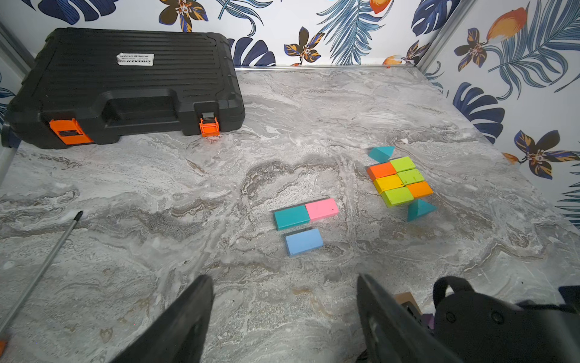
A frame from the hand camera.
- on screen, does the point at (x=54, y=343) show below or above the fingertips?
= below
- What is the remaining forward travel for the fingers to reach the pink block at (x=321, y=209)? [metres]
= 0.244
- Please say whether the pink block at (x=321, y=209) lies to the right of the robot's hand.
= yes
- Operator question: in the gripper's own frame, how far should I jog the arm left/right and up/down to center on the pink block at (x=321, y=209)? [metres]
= right: 0.066 / down: 0.141
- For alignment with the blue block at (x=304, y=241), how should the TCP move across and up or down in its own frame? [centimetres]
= right: 3.2 / down: 16.2
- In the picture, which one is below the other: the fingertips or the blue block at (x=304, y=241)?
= the fingertips
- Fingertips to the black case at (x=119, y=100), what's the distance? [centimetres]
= 44.2
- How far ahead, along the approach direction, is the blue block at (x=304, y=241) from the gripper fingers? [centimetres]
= 19.2
